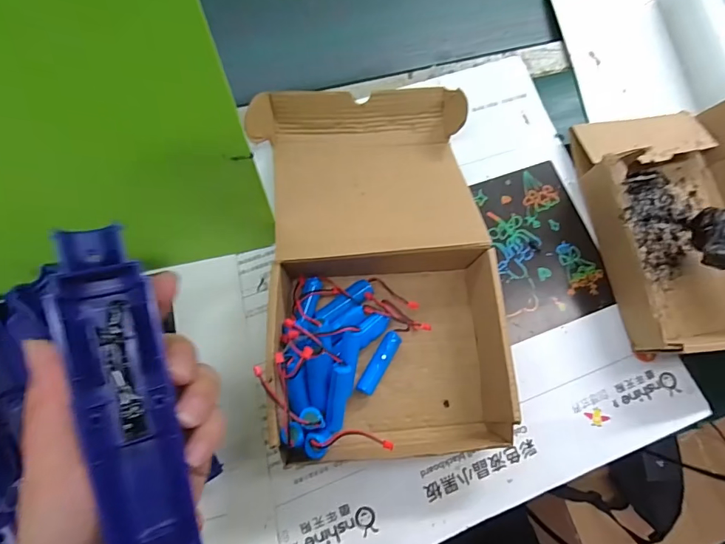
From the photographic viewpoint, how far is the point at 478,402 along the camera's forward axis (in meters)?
0.344

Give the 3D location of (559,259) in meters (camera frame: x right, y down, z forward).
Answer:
(0.176, -0.011, 0.384)

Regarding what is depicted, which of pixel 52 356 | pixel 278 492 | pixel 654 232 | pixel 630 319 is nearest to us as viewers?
pixel 52 356

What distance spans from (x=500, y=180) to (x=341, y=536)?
0.321m

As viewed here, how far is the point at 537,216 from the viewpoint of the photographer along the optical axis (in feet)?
1.297

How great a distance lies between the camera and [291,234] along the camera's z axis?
0.334m

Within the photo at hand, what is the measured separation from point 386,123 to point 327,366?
226 mm

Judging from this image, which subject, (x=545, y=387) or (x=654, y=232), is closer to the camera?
(x=545, y=387)

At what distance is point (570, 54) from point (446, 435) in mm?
390

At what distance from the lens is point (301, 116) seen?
0.388m

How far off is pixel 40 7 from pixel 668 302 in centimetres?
68.4

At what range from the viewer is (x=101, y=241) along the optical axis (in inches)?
8.25

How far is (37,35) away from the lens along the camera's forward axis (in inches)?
19.27

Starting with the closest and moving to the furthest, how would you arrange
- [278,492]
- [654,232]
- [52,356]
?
[52,356] → [278,492] → [654,232]

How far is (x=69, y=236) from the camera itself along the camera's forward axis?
201 millimetres

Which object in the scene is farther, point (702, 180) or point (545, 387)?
point (702, 180)

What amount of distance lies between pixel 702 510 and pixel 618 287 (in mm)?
629

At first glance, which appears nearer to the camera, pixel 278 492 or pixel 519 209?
pixel 278 492

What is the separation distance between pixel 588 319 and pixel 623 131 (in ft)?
0.609

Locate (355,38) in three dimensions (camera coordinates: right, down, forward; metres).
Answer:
(-0.007, -0.243, 0.459)

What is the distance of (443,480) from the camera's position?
0.328 meters

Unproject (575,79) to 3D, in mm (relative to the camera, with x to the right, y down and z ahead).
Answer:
(214, -193, 433)

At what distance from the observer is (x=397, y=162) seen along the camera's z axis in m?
0.392
